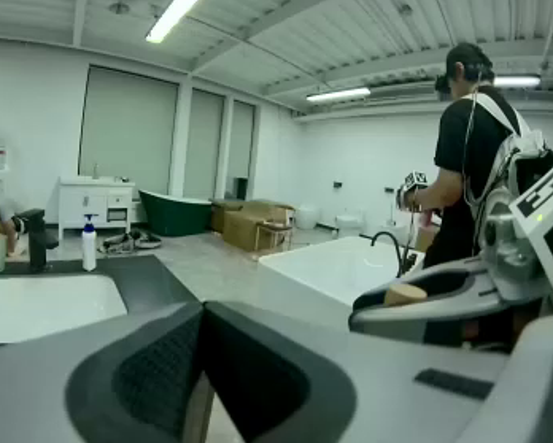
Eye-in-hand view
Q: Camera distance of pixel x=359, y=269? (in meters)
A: 2.35 metres
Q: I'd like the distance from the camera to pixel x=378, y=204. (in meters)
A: 4.61 metres
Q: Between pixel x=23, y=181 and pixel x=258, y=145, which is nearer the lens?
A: Pixel x=23, y=181
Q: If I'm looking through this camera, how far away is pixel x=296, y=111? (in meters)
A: 5.21 metres
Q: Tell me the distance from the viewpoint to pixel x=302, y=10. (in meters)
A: 1.74 metres
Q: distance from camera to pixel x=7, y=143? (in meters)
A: 1.58 metres
